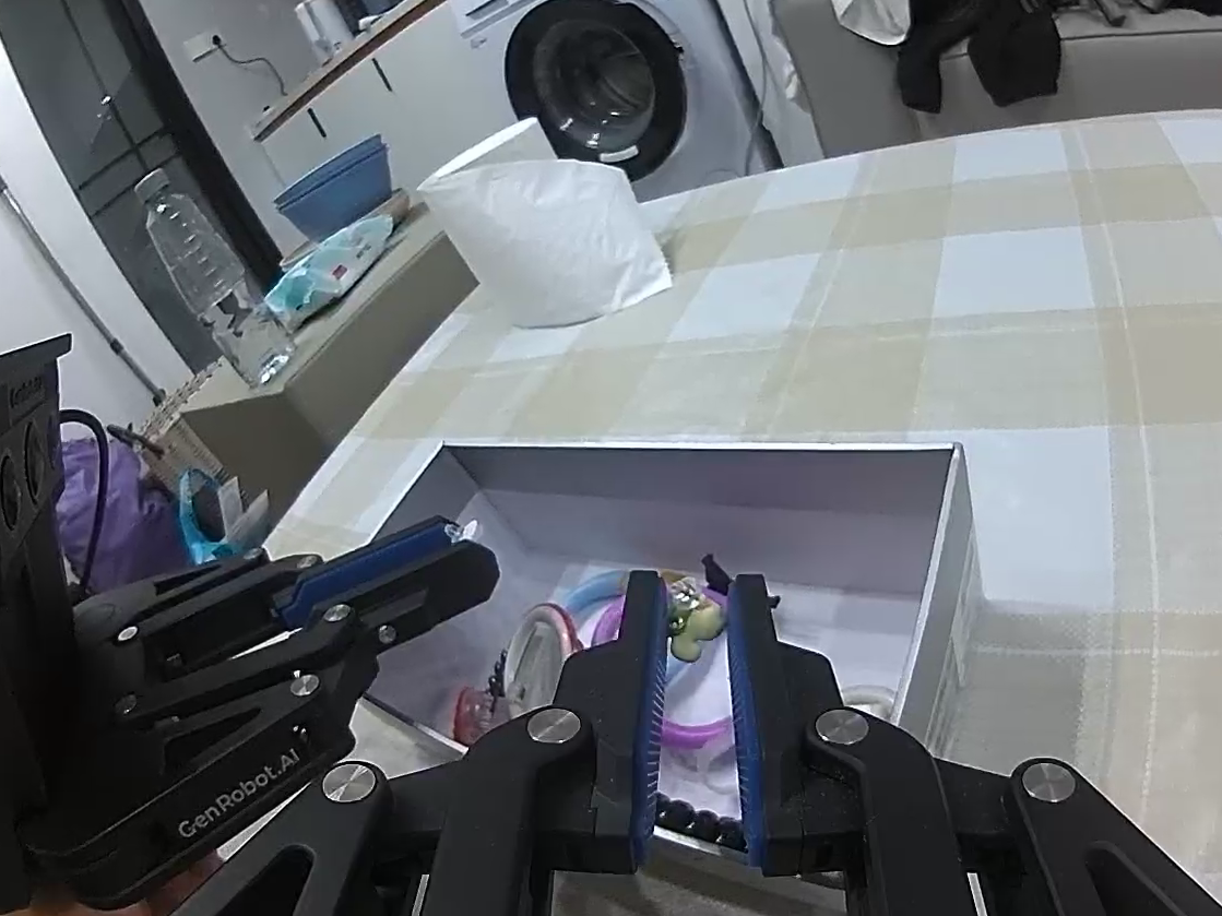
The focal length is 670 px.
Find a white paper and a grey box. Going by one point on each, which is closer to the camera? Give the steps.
White paper: pixel (554, 239), depth ≈ 41.1 cm
Grey box: pixel (863, 535), depth ≈ 17.3 cm
Compare the depths: 17.3 < 41.1
Closer: grey box
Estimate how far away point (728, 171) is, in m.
1.428
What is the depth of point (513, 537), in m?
0.252
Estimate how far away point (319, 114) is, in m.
1.749
